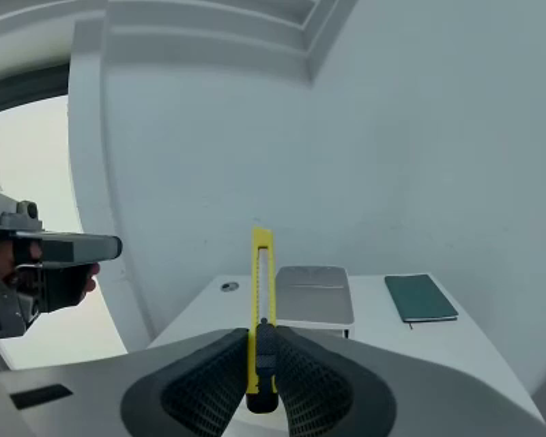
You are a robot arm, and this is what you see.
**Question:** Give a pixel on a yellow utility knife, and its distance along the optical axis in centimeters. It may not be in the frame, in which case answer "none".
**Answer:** x=264, y=291, 11.4 cm

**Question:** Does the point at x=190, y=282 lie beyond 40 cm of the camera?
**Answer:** Yes

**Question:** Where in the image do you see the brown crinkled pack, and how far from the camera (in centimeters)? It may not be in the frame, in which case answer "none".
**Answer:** none

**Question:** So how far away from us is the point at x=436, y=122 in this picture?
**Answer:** Seen from the camera, the point at x=436, y=122 lies at a depth of 54.7 cm.

